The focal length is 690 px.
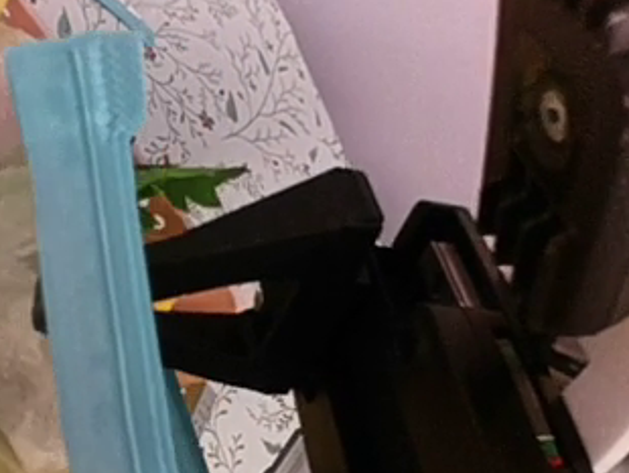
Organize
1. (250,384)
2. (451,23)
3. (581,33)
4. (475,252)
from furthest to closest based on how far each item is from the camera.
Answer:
(451,23)
(250,384)
(475,252)
(581,33)

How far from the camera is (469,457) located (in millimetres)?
118

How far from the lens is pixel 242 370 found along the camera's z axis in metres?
0.175

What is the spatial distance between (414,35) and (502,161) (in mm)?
725

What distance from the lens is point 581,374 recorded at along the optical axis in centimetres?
12.9

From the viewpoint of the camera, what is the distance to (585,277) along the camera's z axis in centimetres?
9.1

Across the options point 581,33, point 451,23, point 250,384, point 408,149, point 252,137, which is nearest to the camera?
point 581,33

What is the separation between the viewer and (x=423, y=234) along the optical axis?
168 millimetres

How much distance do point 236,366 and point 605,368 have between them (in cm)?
9.2

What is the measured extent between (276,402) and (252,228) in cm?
40.2

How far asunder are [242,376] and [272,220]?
0.156 feet

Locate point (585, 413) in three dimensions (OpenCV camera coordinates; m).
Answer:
(0.054, 0.033, 0.127)

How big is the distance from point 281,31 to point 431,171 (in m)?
0.244

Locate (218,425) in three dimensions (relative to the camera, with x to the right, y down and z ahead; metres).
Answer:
(-0.065, 0.130, 0.460)

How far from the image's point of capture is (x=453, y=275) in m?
0.159

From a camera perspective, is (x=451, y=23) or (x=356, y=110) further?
(x=356, y=110)

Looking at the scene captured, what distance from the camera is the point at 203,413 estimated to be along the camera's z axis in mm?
445

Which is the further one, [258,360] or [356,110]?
[356,110]

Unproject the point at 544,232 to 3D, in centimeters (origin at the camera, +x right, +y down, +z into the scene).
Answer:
(3.4, -0.1, 9.7)

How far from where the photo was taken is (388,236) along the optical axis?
0.861 meters

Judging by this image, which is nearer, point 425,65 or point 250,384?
point 250,384

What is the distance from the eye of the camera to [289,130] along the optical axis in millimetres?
692

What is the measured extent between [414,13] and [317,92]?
15.0cm
